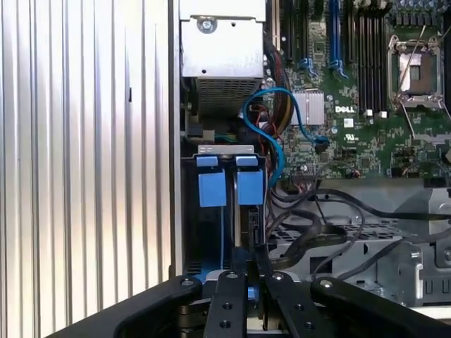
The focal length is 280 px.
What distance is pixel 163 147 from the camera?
36.5cm

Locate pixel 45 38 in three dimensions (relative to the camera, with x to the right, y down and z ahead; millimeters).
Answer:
(-228, -171, 351)

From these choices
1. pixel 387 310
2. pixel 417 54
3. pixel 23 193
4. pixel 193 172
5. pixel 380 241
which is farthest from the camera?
pixel 417 54

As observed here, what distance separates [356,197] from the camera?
384 mm

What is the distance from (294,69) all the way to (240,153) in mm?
199

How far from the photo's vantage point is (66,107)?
1.155 ft

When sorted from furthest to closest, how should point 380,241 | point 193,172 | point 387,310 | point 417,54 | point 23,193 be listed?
1. point 417,54
2. point 23,193
3. point 380,241
4. point 193,172
5. point 387,310

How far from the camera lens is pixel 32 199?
0.35m

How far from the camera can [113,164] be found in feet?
1.18

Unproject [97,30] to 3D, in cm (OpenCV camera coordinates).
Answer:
(-16.4, -18.5, 35.8)

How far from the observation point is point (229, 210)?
0.23 metres

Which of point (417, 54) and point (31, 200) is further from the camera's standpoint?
point (417, 54)

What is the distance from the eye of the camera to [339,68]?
35.4cm

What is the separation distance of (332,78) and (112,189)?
1.052ft

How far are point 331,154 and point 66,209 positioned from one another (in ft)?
1.15

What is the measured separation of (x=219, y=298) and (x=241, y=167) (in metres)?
0.14

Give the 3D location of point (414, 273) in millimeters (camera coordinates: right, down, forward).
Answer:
(158, 84, 229)

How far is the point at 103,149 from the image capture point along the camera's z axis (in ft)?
1.17

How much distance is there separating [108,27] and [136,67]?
0.06 metres

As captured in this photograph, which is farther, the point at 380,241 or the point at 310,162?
the point at 310,162

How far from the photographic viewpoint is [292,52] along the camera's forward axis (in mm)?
359

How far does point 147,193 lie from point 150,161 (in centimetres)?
4.2

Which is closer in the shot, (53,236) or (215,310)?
(215,310)
